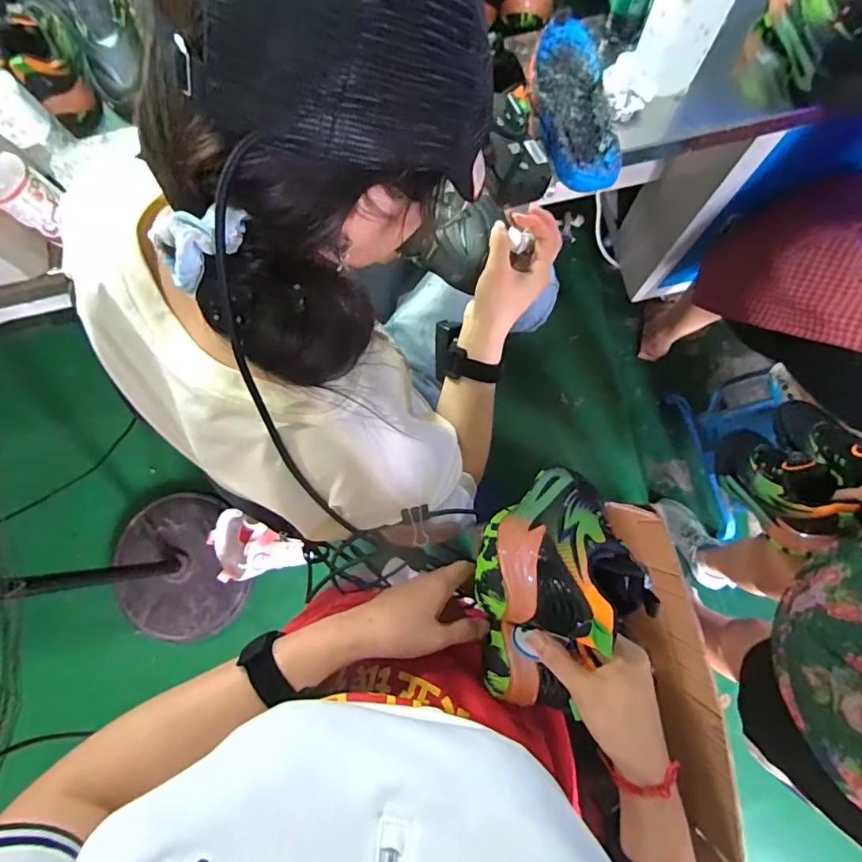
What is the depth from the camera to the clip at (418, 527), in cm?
44.8
